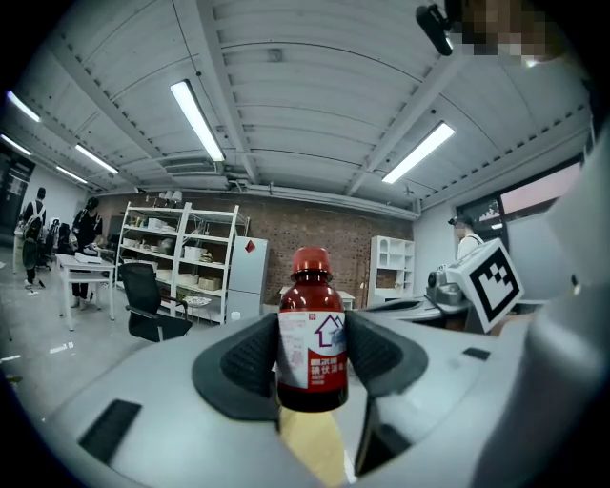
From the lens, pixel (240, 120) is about 4.8 ft away.
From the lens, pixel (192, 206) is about 9.0 ft away.
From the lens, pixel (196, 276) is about 7.0 ft away.
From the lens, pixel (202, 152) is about 6.5 ft away.
